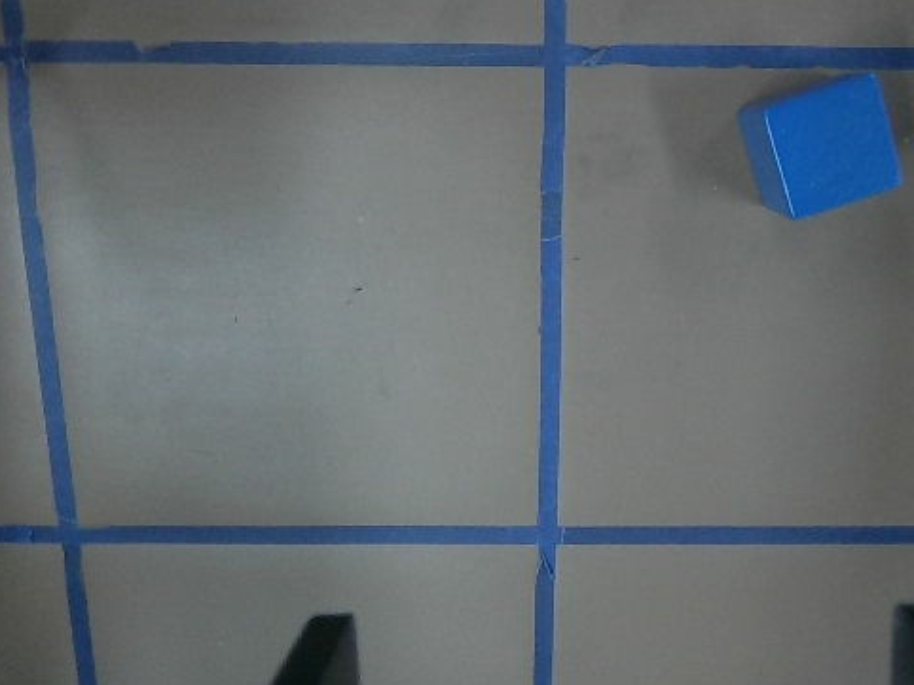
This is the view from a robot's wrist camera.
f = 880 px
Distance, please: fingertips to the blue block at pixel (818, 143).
Approximately 26.1 centimeters
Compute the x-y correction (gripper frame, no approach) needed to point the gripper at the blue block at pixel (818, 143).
Right by 9.7 centimeters / up by 10.4 centimeters
